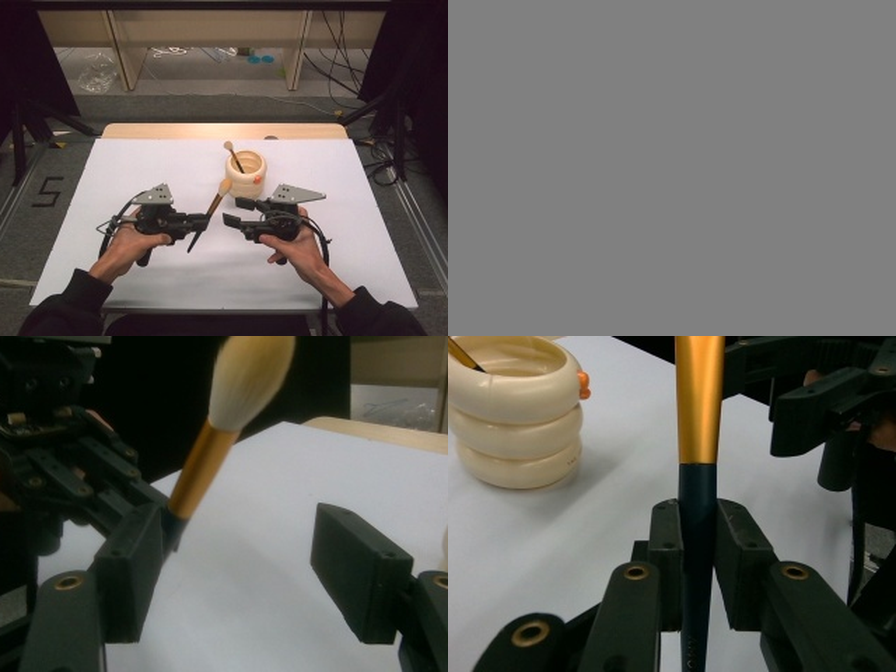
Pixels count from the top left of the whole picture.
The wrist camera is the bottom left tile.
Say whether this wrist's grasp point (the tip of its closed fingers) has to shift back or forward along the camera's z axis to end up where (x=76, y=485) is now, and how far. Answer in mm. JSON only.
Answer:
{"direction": "forward", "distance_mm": 39}

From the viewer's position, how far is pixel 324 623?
23.6 cm

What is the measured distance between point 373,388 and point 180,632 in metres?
2.68

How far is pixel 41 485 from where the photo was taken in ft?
0.48

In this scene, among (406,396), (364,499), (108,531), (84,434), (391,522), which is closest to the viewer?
(108,531)

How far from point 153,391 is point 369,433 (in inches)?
24.16

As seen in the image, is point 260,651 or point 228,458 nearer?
point 260,651

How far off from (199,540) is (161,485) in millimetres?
179

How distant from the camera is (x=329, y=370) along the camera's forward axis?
1.25 metres

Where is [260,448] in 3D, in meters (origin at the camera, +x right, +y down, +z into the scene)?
(0.064, -0.096, 0.531)

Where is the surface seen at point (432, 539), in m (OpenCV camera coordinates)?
(0.186, 0.032, 0.280)

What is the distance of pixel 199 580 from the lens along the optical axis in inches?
11.98

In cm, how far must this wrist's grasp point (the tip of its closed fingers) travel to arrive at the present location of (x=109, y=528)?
6.9

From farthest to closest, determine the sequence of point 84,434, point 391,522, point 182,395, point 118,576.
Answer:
point 182,395, point 391,522, point 84,434, point 118,576

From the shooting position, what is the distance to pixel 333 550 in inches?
3.66

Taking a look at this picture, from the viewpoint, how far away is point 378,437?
0.51 metres

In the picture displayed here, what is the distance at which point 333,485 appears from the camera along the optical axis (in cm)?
39.0

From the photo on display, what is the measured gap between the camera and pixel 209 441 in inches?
4.39

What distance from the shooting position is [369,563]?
0.08 meters

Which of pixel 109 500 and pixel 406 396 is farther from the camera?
pixel 406 396

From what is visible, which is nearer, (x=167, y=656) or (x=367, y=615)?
(x=367, y=615)

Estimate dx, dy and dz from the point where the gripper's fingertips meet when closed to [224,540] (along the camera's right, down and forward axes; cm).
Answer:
(-0.3, 3.6, 23.4)

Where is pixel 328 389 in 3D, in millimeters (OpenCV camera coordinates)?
(432, -475, 1282)

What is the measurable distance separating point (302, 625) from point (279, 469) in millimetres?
261

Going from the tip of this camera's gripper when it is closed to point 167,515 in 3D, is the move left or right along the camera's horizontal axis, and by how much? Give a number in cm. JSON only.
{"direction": "left", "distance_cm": 2.9}

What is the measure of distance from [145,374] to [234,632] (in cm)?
81.3

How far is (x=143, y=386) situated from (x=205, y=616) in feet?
2.53
